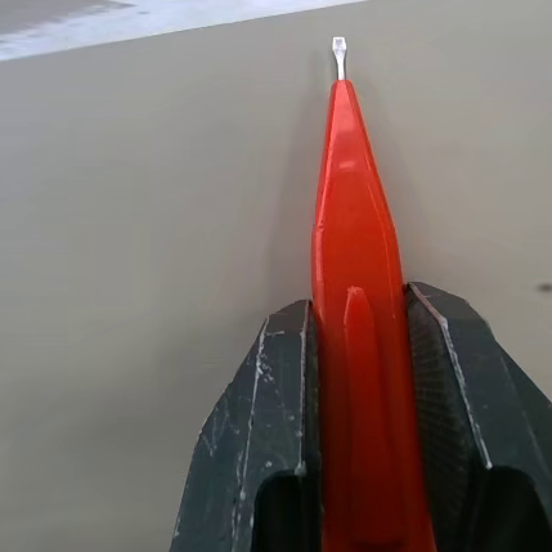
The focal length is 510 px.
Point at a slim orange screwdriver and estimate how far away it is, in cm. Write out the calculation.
Position in the image: (348, 209)
Edge pixels: (316, 316), (404, 305)
Apparent size = √((404 - 316)² + (316 - 305)²) = 89 px
Physical size ≈ 1.6 cm
Depth = focal length × physical size / apparent size = 510 × 1.6 / 89 = 9.2 cm
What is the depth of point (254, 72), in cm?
12.7
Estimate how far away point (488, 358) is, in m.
0.068
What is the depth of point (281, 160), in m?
0.117
